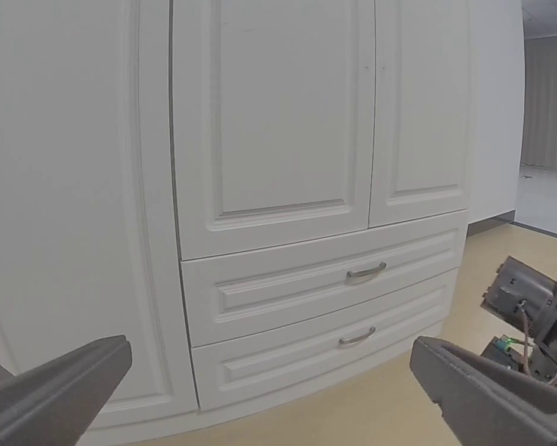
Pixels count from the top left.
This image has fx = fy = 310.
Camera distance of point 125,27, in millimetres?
about 364mm
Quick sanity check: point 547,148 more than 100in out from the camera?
yes
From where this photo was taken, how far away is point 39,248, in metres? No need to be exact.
about 0.40m
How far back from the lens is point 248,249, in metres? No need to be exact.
about 0.55m
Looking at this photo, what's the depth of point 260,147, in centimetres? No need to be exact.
about 51cm
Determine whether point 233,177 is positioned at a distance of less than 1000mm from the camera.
yes
